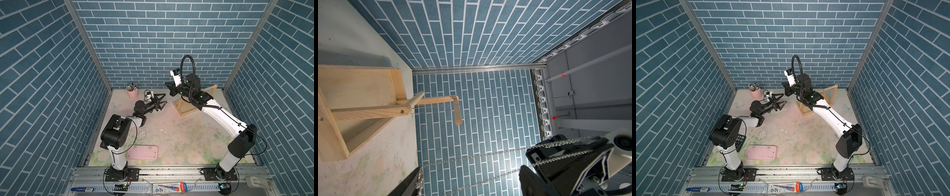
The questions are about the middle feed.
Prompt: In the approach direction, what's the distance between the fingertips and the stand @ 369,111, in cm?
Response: 10.0

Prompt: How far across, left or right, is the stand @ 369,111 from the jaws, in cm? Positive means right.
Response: -17.4

